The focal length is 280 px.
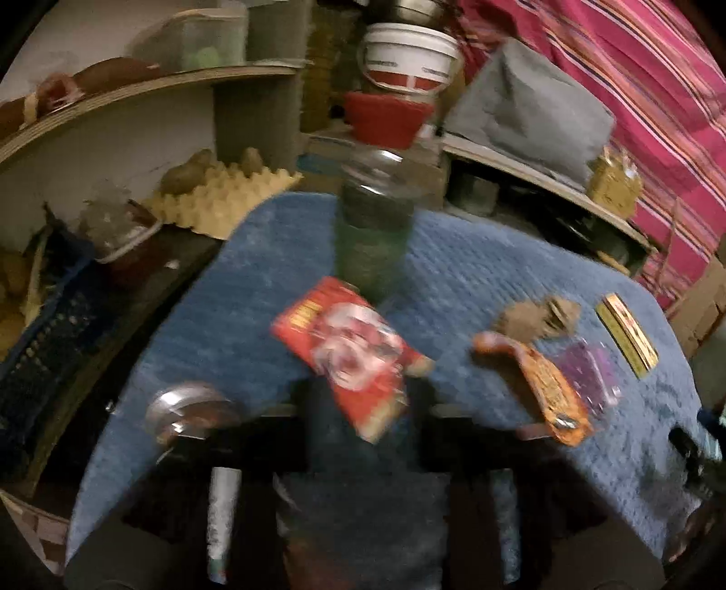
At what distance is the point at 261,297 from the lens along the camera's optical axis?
23.3 cm

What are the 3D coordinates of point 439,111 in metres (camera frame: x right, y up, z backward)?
(0.251, 0.579, -0.760)

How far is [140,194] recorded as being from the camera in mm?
457

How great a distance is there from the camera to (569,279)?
30.5 cm

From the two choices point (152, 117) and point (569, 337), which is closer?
point (569, 337)

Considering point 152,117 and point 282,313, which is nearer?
point 282,313

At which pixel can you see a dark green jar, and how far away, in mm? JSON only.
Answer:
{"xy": [372, 226], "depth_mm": 161}

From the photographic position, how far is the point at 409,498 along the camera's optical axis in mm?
132

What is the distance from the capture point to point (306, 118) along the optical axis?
644mm

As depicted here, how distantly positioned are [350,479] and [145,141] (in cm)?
69.6

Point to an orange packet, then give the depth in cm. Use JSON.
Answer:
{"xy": [544, 390], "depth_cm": 17.7}

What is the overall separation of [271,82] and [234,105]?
0.423 feet

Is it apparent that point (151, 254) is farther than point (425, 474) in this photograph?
Yes

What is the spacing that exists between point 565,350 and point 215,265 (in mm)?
366

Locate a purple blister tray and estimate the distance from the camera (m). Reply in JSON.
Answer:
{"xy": [590, 371], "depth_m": 0.201}

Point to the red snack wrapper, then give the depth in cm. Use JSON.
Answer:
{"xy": [349, 354], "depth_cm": 15.9}

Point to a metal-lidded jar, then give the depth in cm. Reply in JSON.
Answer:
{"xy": [190, 408], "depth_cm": 11.3}

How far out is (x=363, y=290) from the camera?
0.687ft

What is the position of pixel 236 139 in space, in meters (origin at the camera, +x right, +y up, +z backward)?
(-0.330, 0.390, -0.601)

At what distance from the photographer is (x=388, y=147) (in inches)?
24.57

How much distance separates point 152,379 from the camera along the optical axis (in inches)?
6.30

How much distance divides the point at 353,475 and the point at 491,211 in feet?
2.724
